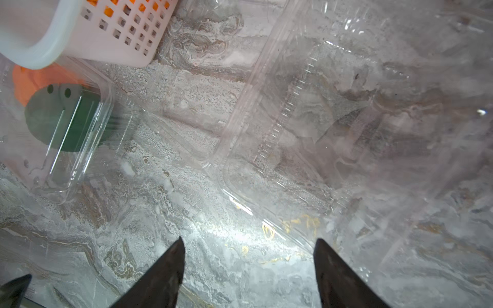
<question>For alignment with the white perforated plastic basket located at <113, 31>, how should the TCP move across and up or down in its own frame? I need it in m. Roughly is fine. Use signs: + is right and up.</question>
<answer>(-0.12, +0.11)</answer>
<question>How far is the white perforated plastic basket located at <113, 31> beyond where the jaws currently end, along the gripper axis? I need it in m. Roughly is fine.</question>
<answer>0.11</answer>
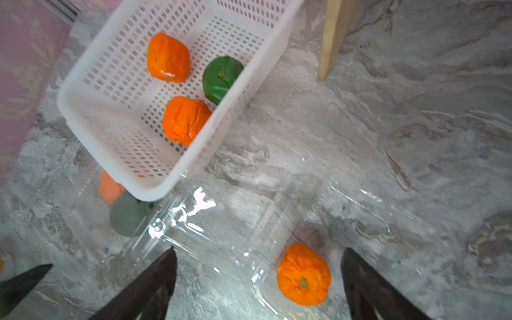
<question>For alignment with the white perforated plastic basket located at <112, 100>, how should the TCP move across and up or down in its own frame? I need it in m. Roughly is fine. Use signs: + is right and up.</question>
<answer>(-0.26, +0.03)</answer>
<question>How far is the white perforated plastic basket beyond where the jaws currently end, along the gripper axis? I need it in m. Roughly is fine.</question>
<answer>0.27</answer>
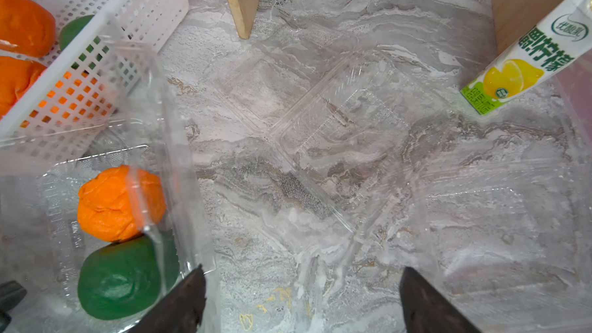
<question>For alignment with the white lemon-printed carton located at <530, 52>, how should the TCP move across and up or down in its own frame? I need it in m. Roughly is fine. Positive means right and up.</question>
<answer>(+0.23, +0.07)</answer>
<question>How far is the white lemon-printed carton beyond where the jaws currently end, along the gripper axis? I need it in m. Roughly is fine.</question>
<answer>0.18</answer>
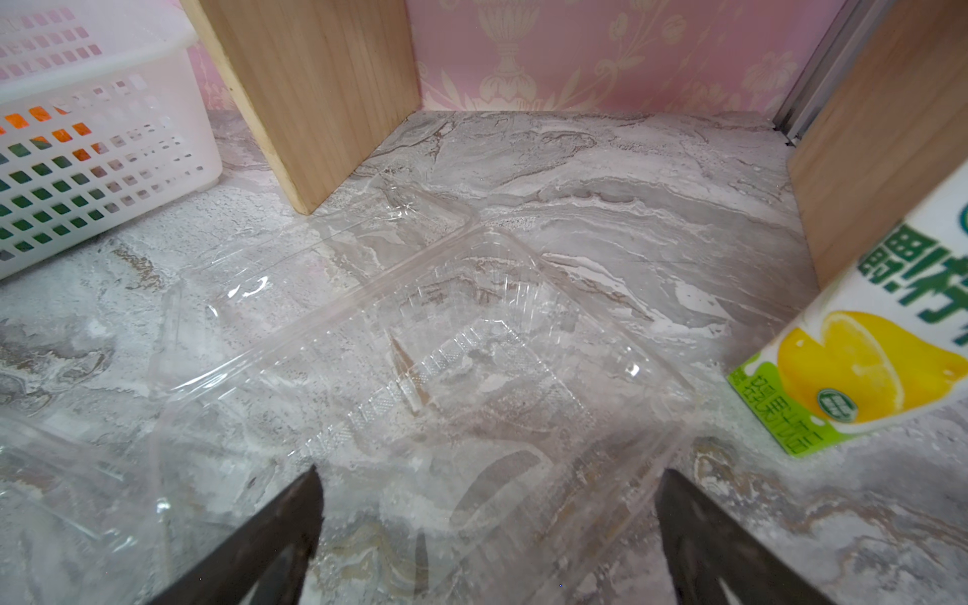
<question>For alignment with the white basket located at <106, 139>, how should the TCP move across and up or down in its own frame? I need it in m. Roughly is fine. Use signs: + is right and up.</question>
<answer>(-0.26, +0.07)</answer>
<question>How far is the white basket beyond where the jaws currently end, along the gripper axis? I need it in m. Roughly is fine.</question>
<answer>0.19</answer>
